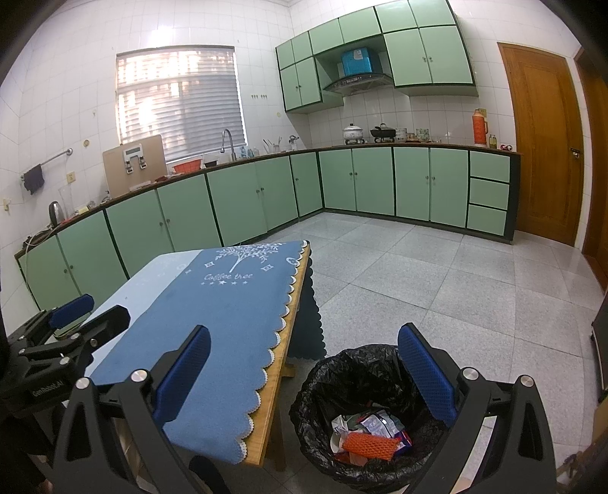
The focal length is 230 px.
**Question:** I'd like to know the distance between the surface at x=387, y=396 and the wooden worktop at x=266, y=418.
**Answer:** Approximately 0.41 m.

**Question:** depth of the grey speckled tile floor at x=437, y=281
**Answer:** It's roughly 1.23 m from the lens.

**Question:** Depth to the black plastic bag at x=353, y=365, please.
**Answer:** I'd say 0.50 m.

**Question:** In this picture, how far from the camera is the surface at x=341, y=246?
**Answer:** Maybe 1.86 m.

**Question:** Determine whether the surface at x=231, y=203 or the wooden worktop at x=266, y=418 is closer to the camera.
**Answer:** Looks like the wooden worktop at x=266, y=418.

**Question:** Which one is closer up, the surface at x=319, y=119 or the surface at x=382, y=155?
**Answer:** The surface at x=382, y=155 is closer to the camera.

